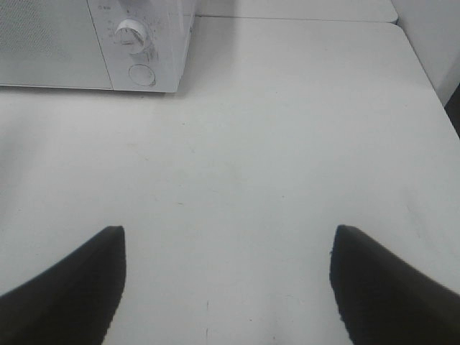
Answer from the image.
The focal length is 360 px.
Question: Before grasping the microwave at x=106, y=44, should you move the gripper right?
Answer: no

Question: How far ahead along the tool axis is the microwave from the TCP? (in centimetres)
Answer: ~38.7 cm

